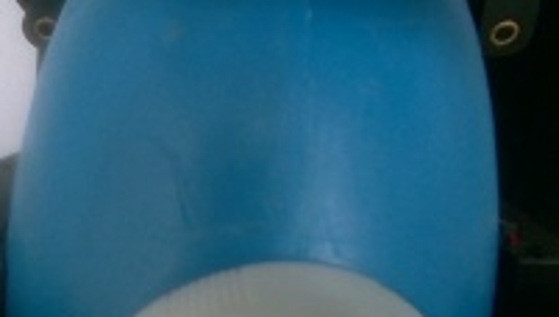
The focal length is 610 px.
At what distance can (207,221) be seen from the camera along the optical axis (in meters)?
0.066

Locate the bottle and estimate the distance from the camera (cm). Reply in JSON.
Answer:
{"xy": [251, 137], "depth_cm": 6.7}

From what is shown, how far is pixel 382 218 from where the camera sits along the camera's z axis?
0.232 feet

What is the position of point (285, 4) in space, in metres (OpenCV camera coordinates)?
(0.000, -0.018, 0.071)

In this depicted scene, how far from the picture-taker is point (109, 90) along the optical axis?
0.070 m

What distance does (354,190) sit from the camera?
0.069 metres

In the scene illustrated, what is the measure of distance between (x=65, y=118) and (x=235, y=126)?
22 mm

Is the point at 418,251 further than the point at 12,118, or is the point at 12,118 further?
the point at 12,118

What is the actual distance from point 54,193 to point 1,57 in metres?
0.287

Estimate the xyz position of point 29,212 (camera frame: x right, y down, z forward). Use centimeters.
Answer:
(-3.2, 0.7, 7.2)

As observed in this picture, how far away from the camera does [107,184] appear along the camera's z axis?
6.8 centimetres

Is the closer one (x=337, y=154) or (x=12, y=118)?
(x=337, y=154)

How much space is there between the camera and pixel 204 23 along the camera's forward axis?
0.230 feet

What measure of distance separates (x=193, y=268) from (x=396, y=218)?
2.4cm

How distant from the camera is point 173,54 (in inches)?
2.72

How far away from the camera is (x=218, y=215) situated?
0.216 ft

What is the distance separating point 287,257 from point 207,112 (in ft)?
0.059

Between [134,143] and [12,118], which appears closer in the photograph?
[134,143]
